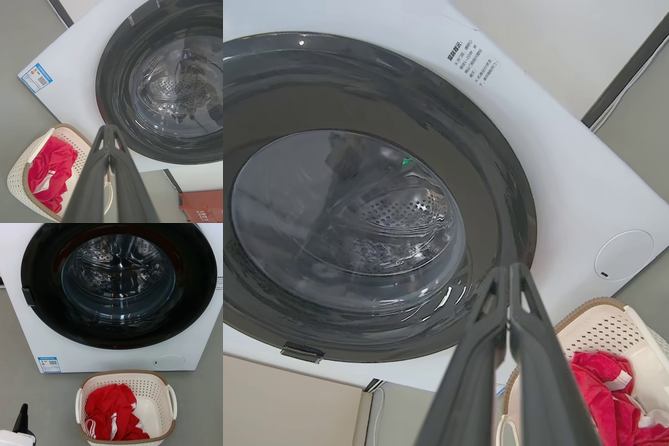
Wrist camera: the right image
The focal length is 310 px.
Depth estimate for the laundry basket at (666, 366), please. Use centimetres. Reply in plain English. From where the picture was taken, the laundry basket at (666, 366) is about 29.5 centimeters away.
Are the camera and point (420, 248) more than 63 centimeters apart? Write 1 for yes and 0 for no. 0
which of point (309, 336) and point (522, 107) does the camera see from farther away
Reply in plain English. Seen from the camera, of point (309, 336) and point (522, 107) the further one is point (309, 336).
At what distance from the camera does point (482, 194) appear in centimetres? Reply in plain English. In this image, the depth of point (482, 194) is roughly 37.4 centimeters.
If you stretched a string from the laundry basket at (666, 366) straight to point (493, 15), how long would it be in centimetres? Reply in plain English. The actual distance between the laundry basket at (666, 366) and point (493, 15) is close to 73.2 centimeters.
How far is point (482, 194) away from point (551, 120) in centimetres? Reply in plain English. Point (482, 194) and point (551, 120) sit about 12.5 centimeters from each other.
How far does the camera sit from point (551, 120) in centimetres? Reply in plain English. Relative to the camera, point (551, 120) sits at a depth of 35.3 centimeters.
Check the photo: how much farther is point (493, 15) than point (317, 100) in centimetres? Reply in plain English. The depth gap between point (317, 100) and the farther point (493, 15) is 32.7 centimeters.
